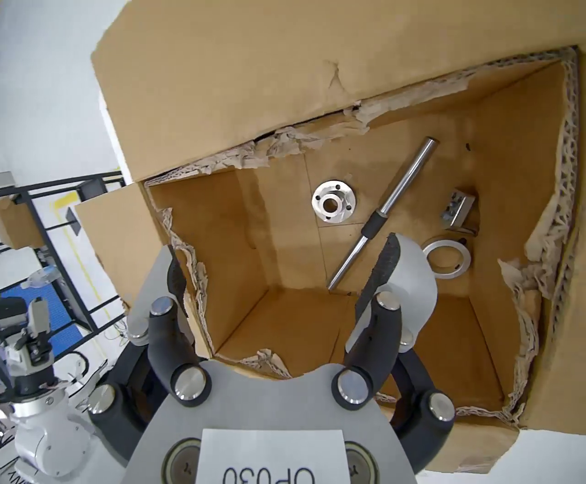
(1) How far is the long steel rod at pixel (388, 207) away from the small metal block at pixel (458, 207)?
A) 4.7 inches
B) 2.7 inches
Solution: B)
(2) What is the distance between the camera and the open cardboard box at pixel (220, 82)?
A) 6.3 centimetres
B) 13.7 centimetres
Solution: B)
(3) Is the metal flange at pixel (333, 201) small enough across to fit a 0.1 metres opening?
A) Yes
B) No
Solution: A)
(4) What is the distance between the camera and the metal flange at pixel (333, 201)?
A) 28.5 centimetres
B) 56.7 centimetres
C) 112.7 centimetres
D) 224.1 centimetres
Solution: A)
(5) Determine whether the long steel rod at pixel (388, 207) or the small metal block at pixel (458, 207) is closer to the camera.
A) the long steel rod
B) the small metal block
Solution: B)
